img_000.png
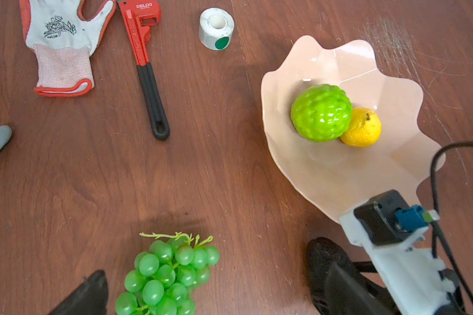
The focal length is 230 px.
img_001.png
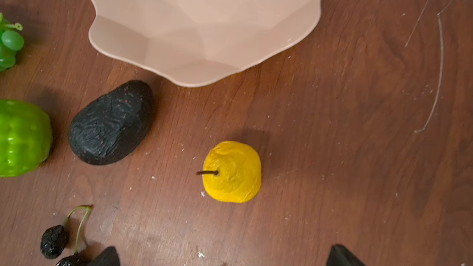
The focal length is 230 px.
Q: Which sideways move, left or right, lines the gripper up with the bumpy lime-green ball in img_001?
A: left
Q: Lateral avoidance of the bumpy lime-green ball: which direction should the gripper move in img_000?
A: left
